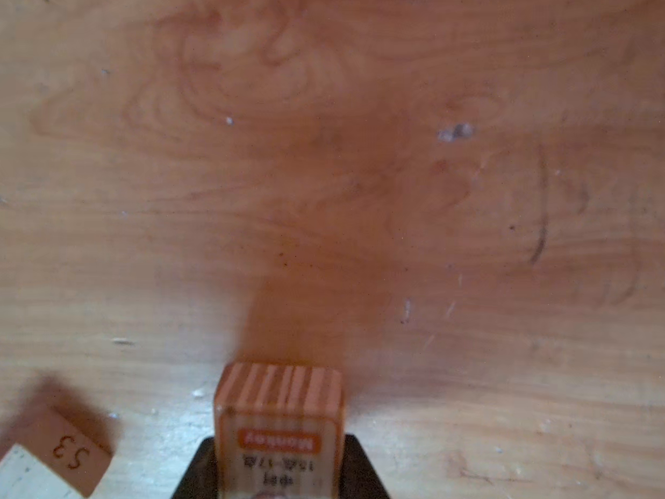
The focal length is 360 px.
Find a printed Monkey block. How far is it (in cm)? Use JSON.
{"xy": [278, 405], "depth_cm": 8.0}
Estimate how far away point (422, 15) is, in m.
0.082
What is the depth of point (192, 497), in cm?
7.2
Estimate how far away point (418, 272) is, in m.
0.095
